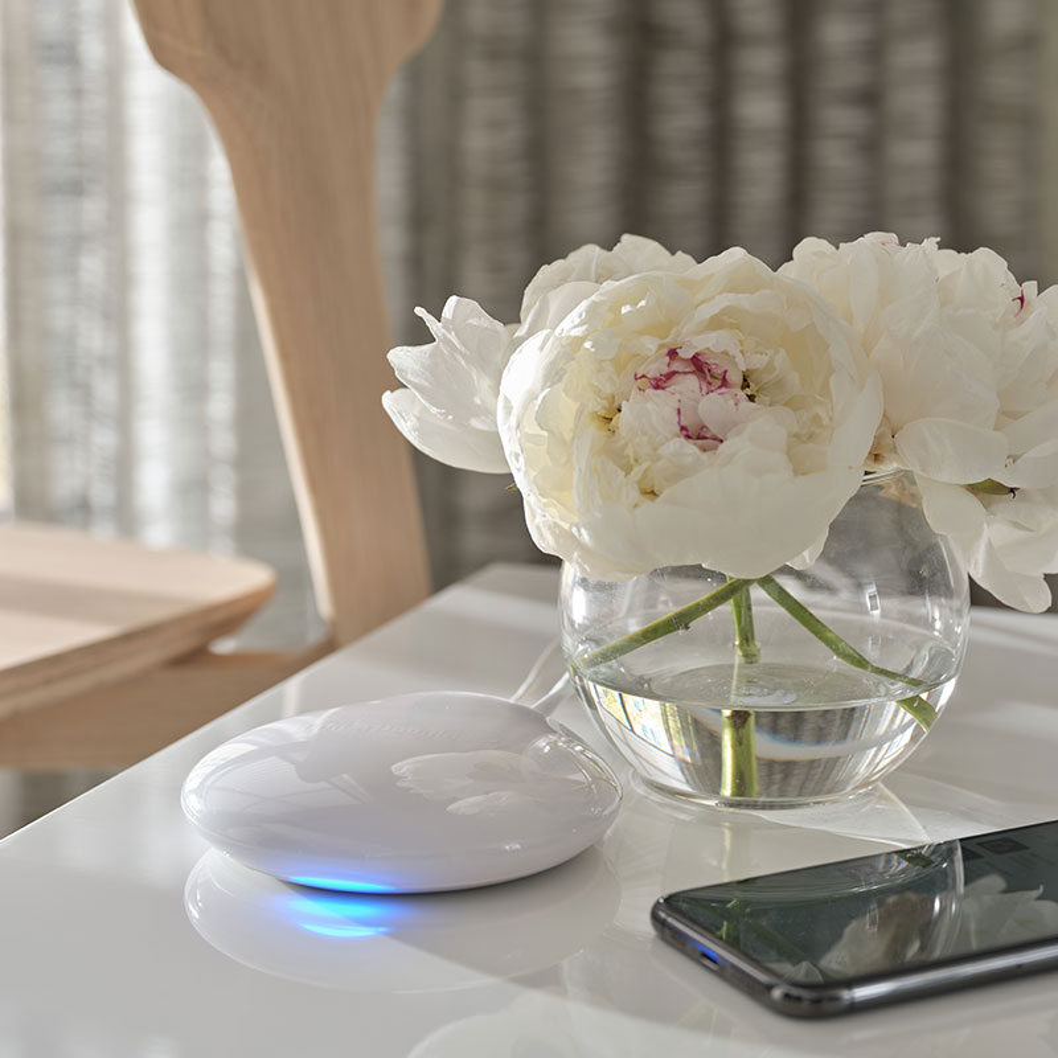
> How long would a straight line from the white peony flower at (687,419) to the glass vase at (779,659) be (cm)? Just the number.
11.4
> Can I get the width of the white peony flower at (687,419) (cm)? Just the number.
10.6
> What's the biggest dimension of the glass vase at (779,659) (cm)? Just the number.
12.2
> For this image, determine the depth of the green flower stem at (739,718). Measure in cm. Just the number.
63.9
